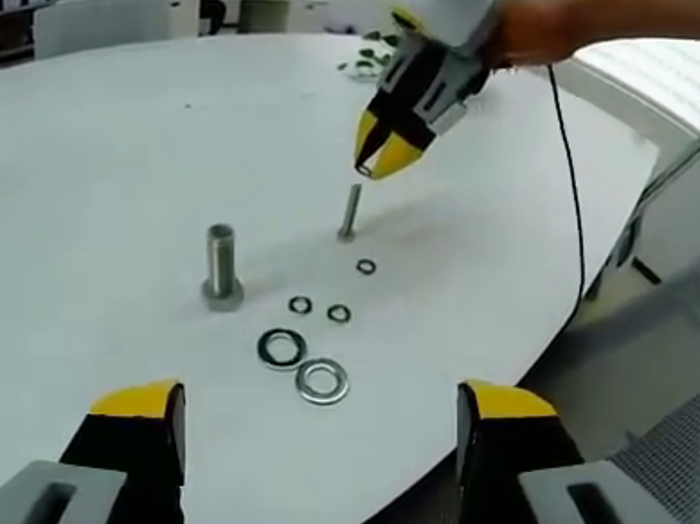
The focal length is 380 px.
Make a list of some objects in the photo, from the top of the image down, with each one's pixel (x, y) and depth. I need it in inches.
1. large metal bolt: [222, 290], 11.0 in
2. metal washer: [330, 366], 10.2 in

